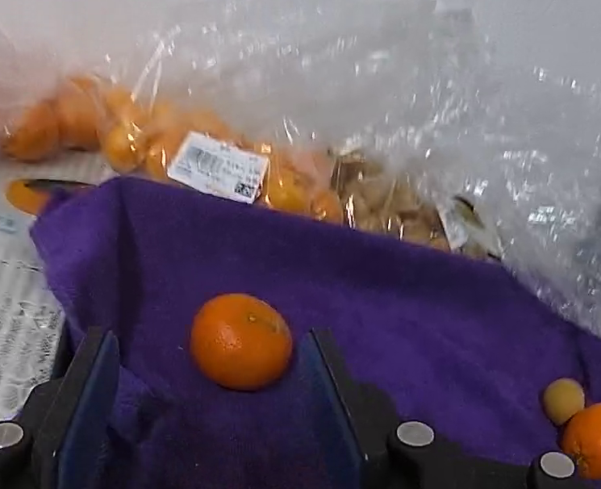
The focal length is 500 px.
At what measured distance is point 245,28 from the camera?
32.8 cm

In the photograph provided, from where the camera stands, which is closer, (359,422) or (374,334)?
(359,422)

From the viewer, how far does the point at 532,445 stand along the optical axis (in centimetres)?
23.4

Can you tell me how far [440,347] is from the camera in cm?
27.6

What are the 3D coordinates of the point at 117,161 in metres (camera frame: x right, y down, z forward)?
(-0.119, -0.054, 0.305)

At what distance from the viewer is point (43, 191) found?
0.255m

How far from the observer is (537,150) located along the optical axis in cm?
34.8

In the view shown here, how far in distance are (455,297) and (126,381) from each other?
0.220 meters

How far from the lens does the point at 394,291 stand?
0.969 ft

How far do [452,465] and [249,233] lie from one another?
7.66 inches

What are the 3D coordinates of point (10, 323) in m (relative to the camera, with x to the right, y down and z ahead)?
(-0.120, 0.036, 0.182)

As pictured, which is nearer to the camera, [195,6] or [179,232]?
[179,232]

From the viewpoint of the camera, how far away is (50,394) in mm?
84

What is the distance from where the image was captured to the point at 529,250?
338 millimetres

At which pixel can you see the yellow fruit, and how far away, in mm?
[563,396], 252 mm

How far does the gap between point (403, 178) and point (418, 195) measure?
0.017 m

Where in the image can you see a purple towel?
[419,321]

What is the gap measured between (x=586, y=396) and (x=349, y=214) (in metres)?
0.211

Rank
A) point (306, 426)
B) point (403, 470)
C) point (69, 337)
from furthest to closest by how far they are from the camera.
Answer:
point (306, 426)
point (69, 337)
point (403, 470)
